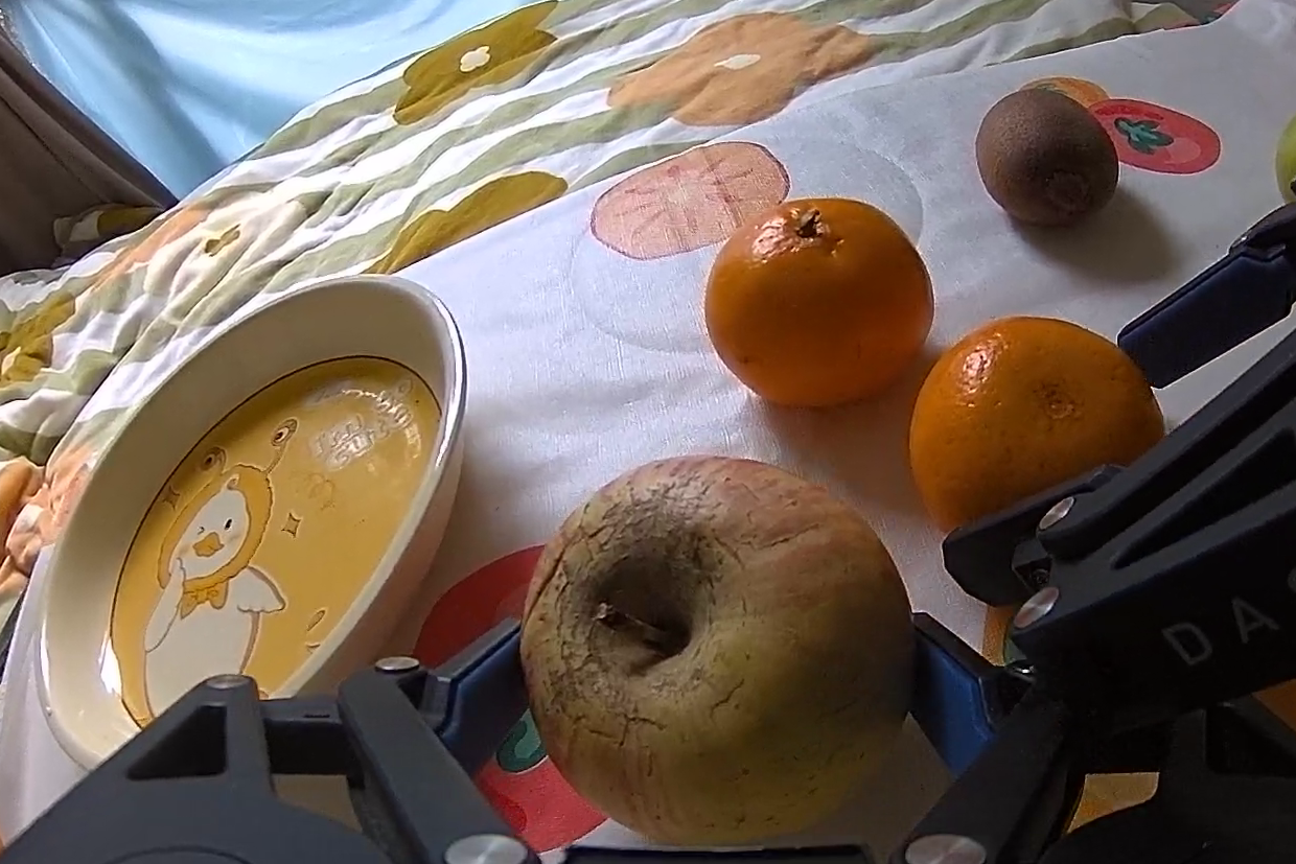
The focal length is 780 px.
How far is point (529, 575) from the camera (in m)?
0.211
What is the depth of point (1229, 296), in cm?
14.8
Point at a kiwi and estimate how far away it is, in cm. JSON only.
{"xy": [1046, 155], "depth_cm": 23.2}
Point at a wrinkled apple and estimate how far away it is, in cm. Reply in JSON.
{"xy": [719, 651], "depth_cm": 11.6}
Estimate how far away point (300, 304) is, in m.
0.281
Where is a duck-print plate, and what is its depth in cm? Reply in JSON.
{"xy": [254, 484], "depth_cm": 26.0}
